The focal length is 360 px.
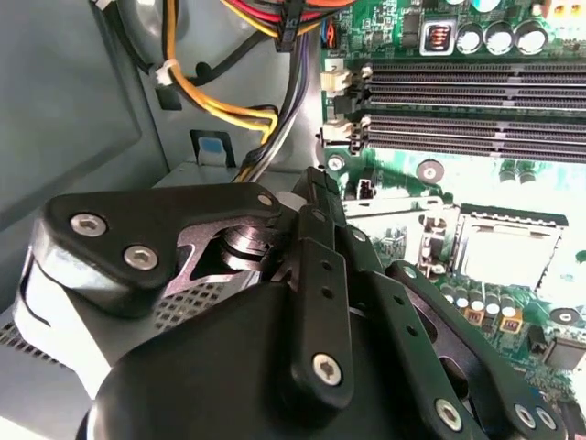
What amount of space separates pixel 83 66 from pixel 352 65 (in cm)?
12.0

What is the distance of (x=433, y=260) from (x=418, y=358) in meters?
0.118

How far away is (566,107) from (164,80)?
5.45 inches

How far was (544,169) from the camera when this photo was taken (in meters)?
0.143

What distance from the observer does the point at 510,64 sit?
12.1 centimetres

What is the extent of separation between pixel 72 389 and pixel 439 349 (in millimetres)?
108

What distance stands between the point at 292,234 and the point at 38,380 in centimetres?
9.0

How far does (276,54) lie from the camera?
0.162 m

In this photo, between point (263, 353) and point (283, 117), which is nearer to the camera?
point (263, 353)

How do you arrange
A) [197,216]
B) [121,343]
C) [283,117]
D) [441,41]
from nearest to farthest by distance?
[121,343] < [197,216] < [441,41] < [283,117]

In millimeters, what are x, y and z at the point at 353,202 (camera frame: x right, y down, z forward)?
(29, -8, 169)

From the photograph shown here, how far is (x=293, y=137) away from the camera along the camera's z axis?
18.3 centimetres

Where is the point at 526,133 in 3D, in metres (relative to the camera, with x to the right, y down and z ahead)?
(0.086, -0.031, 0.132)

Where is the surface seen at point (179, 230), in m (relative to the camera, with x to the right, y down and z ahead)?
(-0.026, 0.003, 0.083)

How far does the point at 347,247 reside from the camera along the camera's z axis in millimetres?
120

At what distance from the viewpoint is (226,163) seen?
20.6cm

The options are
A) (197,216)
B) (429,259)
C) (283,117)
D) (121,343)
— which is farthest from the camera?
(429,259)

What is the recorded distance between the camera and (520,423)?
0.075 metres

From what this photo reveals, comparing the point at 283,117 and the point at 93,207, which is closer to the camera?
the point at 93,207

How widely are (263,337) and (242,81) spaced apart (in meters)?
0.140

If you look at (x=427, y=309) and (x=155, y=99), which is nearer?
(x=427, y=309)

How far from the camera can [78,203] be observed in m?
0.074

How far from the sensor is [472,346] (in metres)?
0.095
